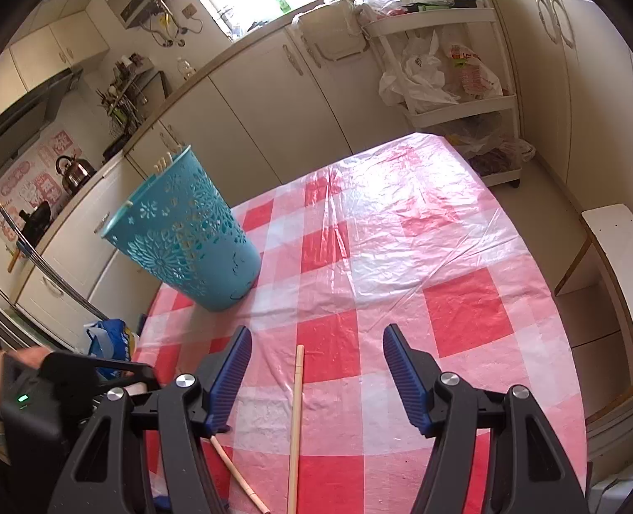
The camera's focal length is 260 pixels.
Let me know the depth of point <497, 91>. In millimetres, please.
486 mm
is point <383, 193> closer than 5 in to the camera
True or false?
False
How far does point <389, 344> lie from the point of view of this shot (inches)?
4.2 in
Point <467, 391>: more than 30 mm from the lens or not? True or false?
True
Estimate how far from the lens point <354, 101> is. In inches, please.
32.5 in
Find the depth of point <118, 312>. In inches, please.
39.1 in
